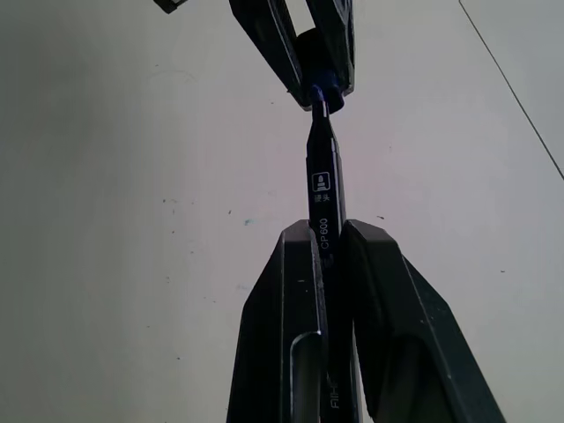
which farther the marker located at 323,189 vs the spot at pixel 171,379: the spot at pixel 171,379
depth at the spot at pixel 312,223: 99 mm
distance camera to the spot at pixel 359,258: 75 mm
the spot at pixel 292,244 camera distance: 80 mm
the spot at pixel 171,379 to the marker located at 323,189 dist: 129 mm
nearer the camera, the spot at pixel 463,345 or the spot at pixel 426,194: the spot at pixel 463,345
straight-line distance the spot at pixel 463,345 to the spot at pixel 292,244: 39 mm
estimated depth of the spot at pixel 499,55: 288 mm
